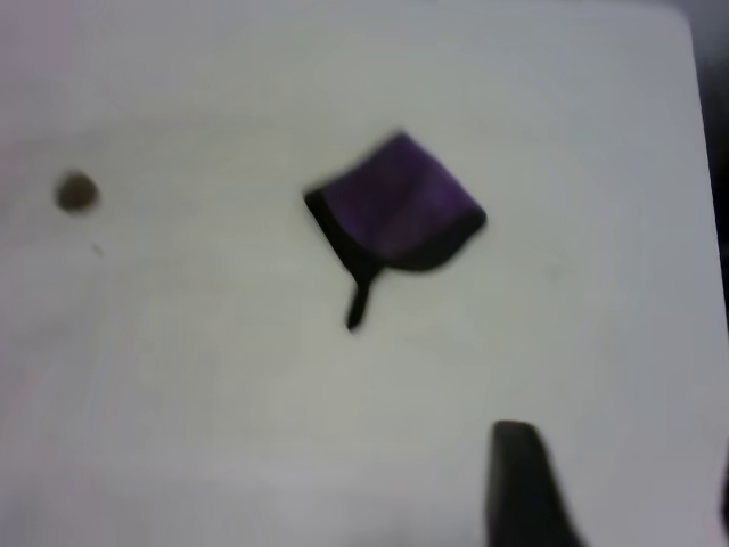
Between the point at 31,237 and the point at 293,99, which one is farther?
the point at 293,99

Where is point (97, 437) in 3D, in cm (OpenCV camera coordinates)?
(-18.8, 11.4, 50.5)

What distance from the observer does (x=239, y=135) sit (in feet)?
1.99

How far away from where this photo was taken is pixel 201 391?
0.52m

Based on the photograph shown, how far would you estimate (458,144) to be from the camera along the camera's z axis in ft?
2.03

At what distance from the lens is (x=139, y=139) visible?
59.9 centimetres

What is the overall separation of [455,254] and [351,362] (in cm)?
12.7

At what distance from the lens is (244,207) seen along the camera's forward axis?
580 mm

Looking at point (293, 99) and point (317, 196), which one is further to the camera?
point (293, 99)

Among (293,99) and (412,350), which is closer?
(412,350)

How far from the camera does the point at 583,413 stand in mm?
534

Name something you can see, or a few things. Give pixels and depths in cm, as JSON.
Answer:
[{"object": "stain", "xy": [76, 190], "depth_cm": 57.7}, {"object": "rag", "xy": [394, 211], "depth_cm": 57.4}]

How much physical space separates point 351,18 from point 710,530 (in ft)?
1.74

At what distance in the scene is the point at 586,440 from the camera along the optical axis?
1.729 ft

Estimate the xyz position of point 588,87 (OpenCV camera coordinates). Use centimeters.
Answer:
(21.4, -17.9, 64.9)

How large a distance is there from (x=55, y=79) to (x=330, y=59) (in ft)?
0.80

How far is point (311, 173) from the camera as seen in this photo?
59.7 cm

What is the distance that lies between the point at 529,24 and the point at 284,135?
0.27 m
